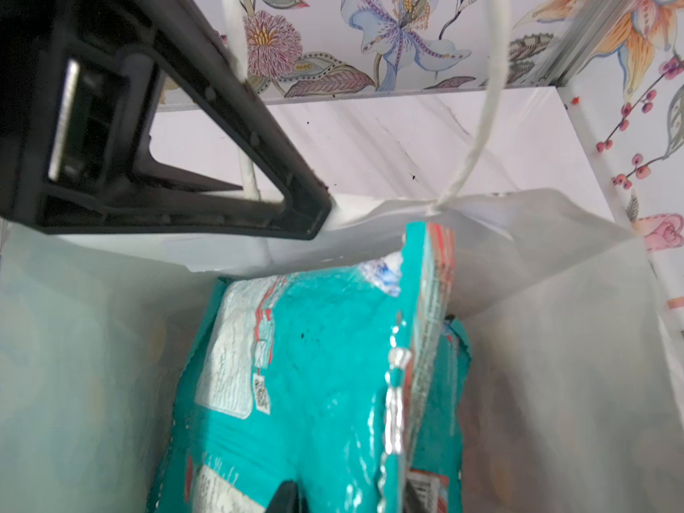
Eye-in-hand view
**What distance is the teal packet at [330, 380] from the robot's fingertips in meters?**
0.03 m

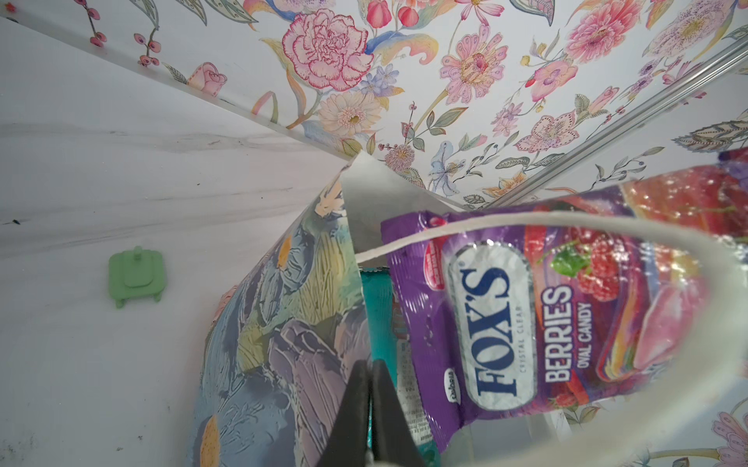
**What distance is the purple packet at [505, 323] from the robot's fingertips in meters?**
0.07 m

